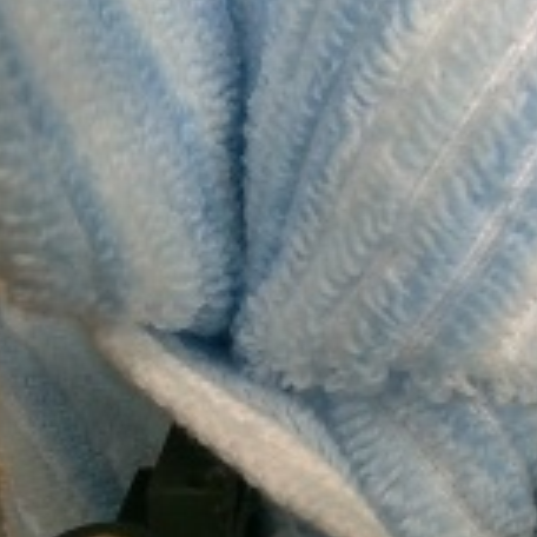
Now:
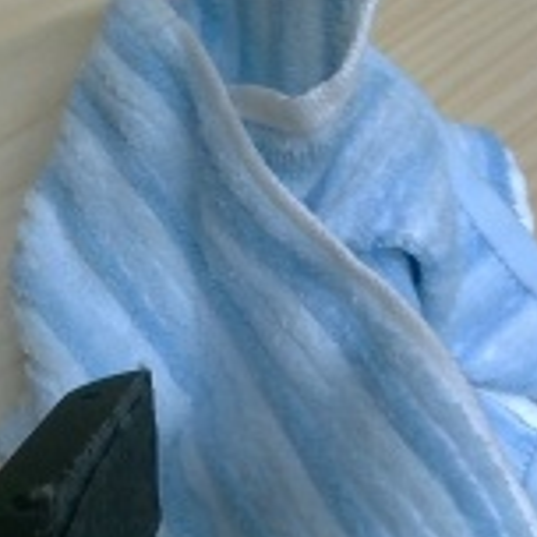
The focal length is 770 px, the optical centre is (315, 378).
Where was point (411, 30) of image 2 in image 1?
out of view
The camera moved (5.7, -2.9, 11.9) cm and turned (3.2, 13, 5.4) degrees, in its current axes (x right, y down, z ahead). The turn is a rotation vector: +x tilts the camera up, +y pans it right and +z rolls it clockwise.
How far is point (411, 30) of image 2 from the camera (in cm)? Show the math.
Match in image 1: out of view, so can't triangulate
Estimated depth: about 27.1 cm
